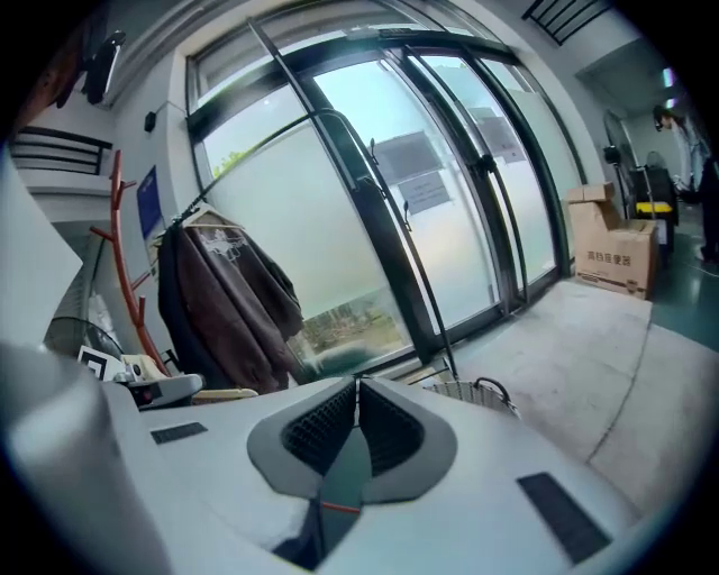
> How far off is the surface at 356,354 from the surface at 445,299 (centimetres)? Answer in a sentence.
The Euclidean distance from the surface at 445,299 to the surface at 356,354 measures 77.7 cm.
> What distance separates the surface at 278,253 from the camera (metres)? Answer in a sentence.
From the lens, the surface at 278,253 is about 1.037 m away.
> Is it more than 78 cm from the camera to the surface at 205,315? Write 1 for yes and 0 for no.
0
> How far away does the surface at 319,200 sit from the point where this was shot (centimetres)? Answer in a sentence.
In camera coordinates, the surface at 319,200 has a depth of 96.8 cm.
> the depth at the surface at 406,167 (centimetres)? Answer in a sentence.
The camera is separated from the surface at 406,167 by 90.4 cm.
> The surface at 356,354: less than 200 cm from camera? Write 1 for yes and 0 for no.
1
